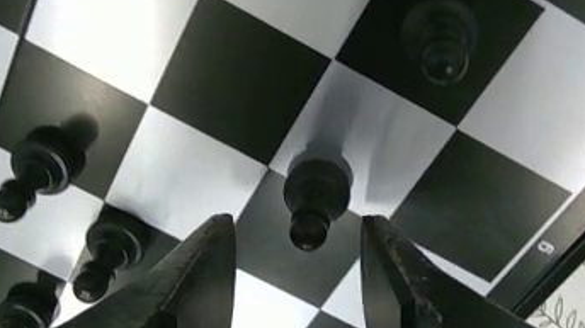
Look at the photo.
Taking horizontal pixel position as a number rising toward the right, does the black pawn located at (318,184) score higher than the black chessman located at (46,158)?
Yes.
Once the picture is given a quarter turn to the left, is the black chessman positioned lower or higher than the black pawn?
Lower.
